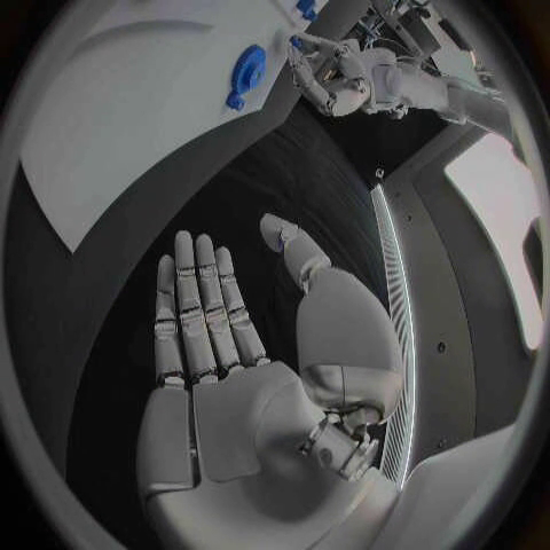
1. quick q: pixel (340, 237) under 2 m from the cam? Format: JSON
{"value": true}
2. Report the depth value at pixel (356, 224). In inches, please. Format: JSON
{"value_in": 54.6}
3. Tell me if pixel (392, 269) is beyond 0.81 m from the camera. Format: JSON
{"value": true}
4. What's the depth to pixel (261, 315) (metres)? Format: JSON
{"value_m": 0.582}
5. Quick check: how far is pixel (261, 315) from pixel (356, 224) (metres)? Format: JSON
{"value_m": 1.329}
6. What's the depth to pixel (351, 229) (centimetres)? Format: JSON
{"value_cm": 125.8}
